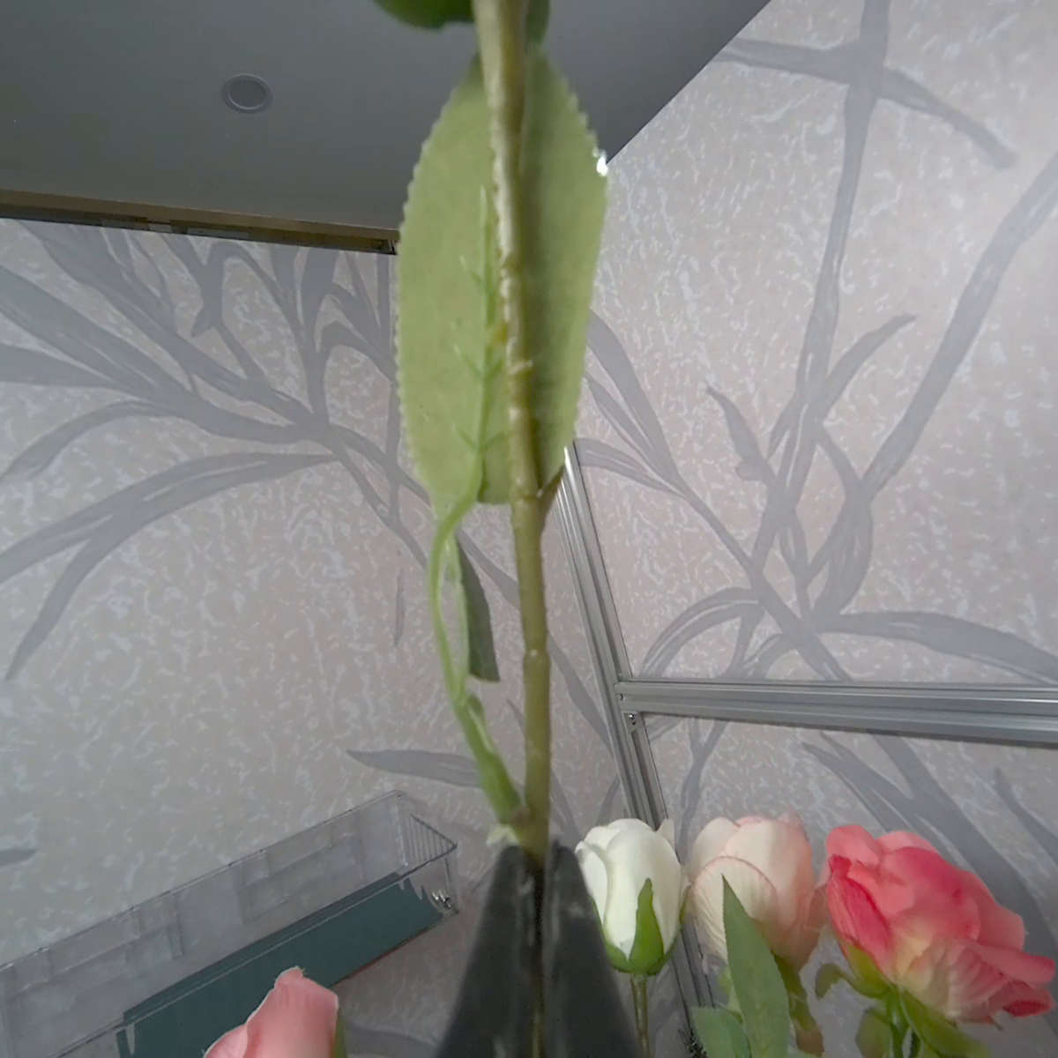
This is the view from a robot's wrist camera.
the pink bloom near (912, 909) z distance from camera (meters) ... 0.23
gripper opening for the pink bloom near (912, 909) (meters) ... 0.05
